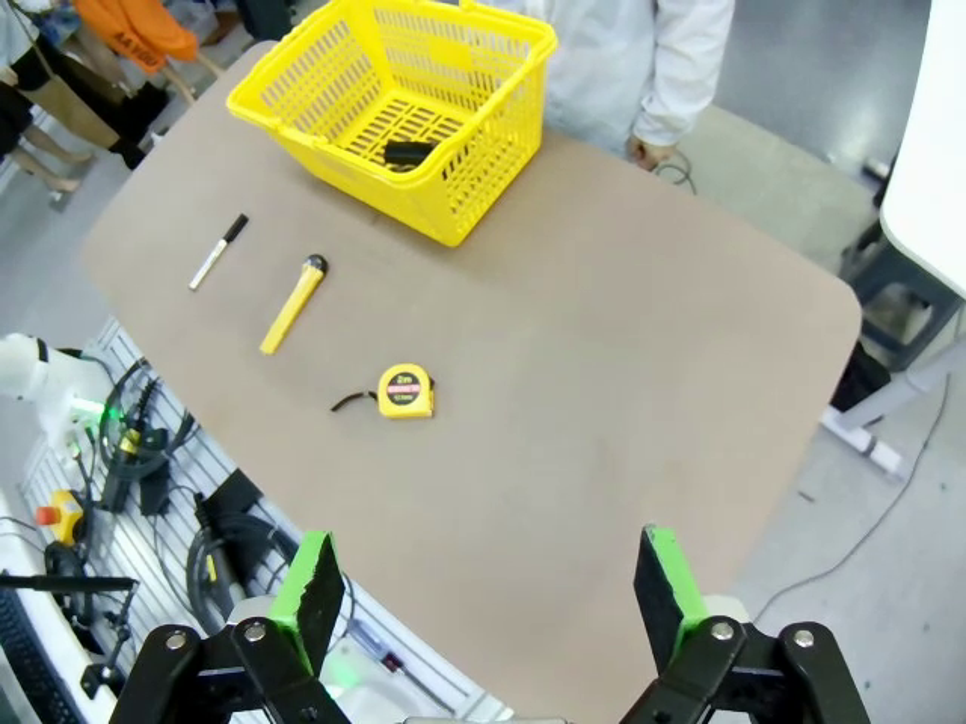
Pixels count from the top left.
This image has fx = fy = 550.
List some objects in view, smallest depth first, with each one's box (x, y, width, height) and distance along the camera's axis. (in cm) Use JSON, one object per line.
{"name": "yellow tape measure", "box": [332, 364, 103, 55], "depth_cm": 58.9}
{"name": "black object", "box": [383, 140, 53, 27], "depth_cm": 65.5}
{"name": "yellow utility knife", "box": [260, 255, 69, 99], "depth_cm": 67.5}
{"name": "yellow plastic basket", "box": [228, 0, 329, 246], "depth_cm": 70.5}
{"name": "black object", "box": [205, 469, 58, 48], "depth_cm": 76.6}
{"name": "black object", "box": [139, 430, 32, 87], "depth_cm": 80.0}
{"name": "black object", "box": [832, 342, 59, 70], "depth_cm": 126.5}
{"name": "orange cloth", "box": [74, 0, 124, 74], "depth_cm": 168.0}

